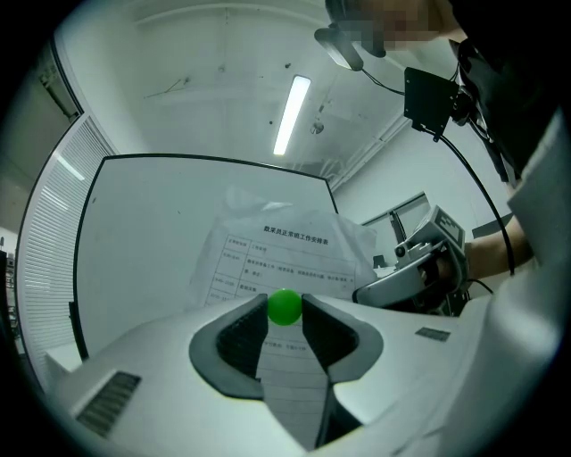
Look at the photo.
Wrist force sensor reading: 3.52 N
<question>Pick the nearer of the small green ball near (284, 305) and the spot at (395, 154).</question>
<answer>The small green ball near (284, 305).</answer>
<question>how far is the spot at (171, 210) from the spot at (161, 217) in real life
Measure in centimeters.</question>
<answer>4 cm.</answer>
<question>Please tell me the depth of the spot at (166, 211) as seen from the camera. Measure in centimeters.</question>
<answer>34 cm.</answer>
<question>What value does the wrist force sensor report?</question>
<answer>The wrist force sensor reports 3.52 N.</answer>
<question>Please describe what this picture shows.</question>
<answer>A wide-angle view shows a gripper's dark jaws with a green ball-shaped spot between them, in front of a printed document and a large white board, while a person with a blurred face stands at the right beneath a lit ceiling lamp.</answer>
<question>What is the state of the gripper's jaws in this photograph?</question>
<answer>Partly open</answer>
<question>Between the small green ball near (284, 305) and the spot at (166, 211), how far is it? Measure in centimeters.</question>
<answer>46 cm.</answer>
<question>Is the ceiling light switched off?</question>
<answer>No, the ceiling light is switched on.</answer>
